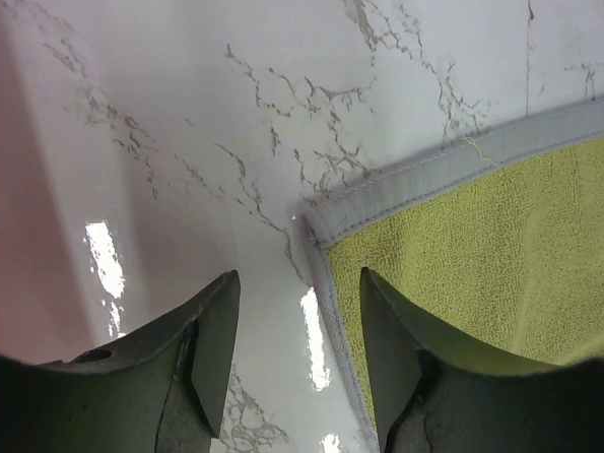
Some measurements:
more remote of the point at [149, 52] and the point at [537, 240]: The point at [537, 240].
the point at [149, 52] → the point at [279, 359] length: 5 inches.
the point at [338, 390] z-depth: 7 inches.
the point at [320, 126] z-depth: 6 inches.
